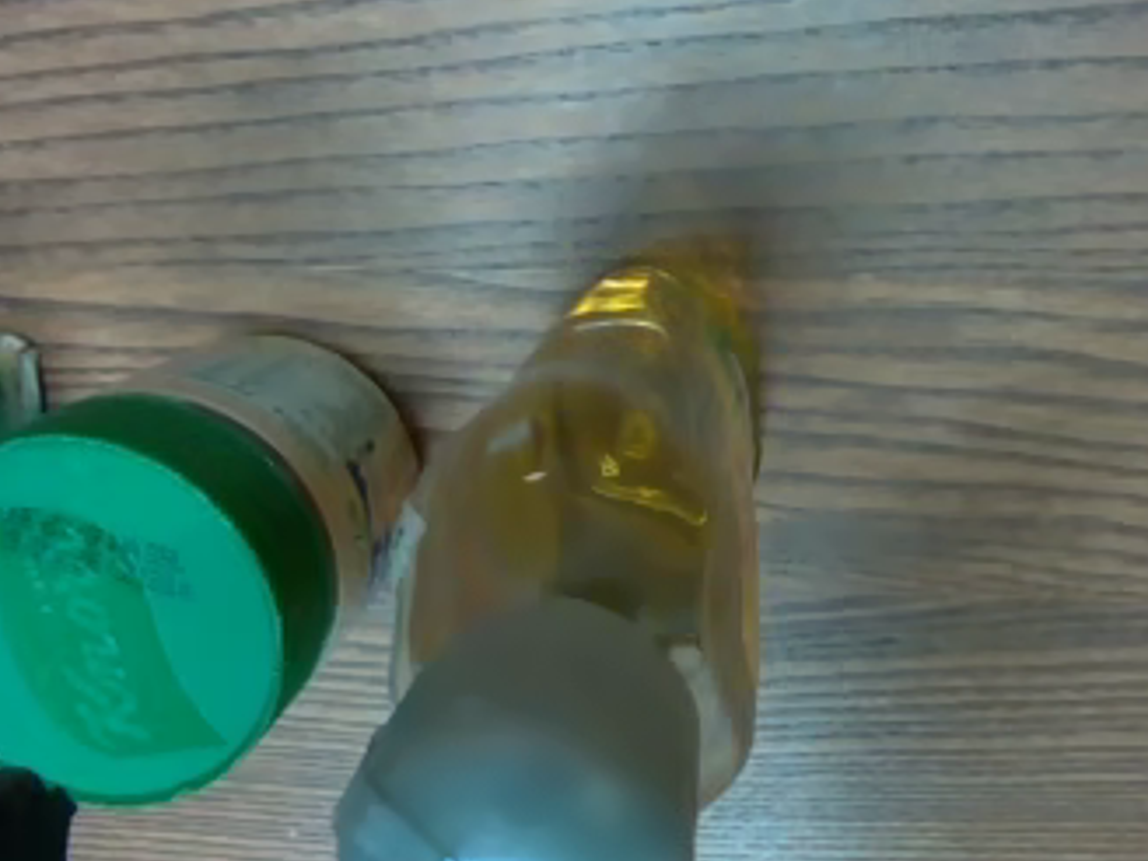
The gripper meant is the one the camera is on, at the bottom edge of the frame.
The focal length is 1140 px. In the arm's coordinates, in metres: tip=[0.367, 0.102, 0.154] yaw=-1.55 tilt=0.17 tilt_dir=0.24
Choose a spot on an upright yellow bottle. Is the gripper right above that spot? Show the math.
Upright yellow bottle: pixel (607, 551)
Spot straight below the gripper: (662, 834)
Offset right in the image ≈ -0.007 m
Offset up in the image ≈ 0.014 m
Image right, in the arm's axes = (cos(yaw), sin(yaw)) = (cos(-1.55), sin(-1.55)) = (0.021, -1.000)
Image up, in the arm's axes = (-sin(yaw), cos(yaw)) = (1.000, 0.021)
Move = offset right × image right + offset up × image up = -0.007 × (0.021, -1.000) + 0.014 × (1.000, 0.021) = (0.014, 0.007) m
New position = tip + move = (0.367, 0.102) + (0.014, 0.007) = (0.381, 0.109) m
Length of the move = √(0.014² + 0.007²) = 0.016 m
Lined up (within 0.02 m)? 0.016 < 0.02, so yes
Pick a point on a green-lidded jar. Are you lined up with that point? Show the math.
Green-lidded jar: pixel (99, 607)
Spot straight below the gripper: (662, 834)
Offset right in the image ≈ -0.093 m
Offset up in the image ≈ -0.018 m (measured in the arm's xy plane; from this camera angle, the point appears above the landing spot)
Image right, in the arm's axes = (cos(yaw), sin(yaw)) = (cos(-1.55), sin(-1.55)) = (0.021, -1.000)
Image up, in the arm's axes = (-sin(yaw), cos(yaw)) = (1.000, 0.021)
Move = offset right × image right + offset up × image up = -0.093 × (0.021, -1.000) + (-0.018) × (1.000, 0.021) = (-0.020, 0.093) m
New position = tip + move = (0.367, 0.102) + (-0.020, 0.093) = (0.347, 0.195) m
Length of the move = √((-0.020)² + 0.093²) = 0.095 m
Lined up (within 0.02 m)? 0.095 ≥ 0.02, so no
